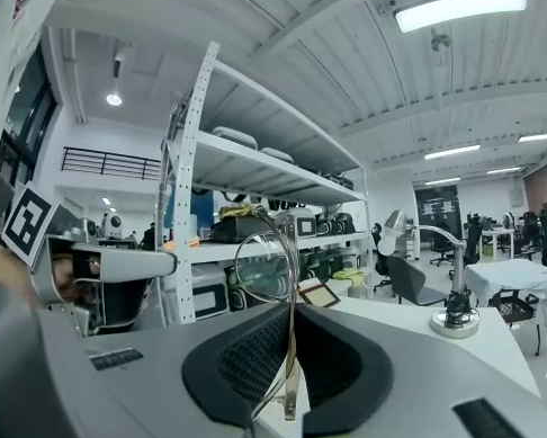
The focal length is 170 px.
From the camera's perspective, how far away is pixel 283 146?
1484 mm

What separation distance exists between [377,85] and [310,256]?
2304mm

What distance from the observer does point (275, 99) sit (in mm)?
866

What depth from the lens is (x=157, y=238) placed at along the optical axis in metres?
0.917

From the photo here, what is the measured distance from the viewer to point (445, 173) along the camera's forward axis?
3.154 m

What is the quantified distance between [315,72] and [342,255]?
2.115 m

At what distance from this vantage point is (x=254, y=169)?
0.946m

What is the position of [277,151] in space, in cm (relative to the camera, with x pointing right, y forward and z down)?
(2.1, 115.5, -48.0)

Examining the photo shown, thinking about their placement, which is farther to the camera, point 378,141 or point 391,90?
point 378,141

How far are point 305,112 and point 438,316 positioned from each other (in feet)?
8.628

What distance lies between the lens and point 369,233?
1799mm

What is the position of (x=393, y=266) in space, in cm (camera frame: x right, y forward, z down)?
(106.8, 127.1, 43.6)

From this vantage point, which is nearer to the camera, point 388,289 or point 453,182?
point 388,289

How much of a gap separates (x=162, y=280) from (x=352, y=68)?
265.8 centimetres

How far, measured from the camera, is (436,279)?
2223 millimetres

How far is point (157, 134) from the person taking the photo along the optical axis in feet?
16.252
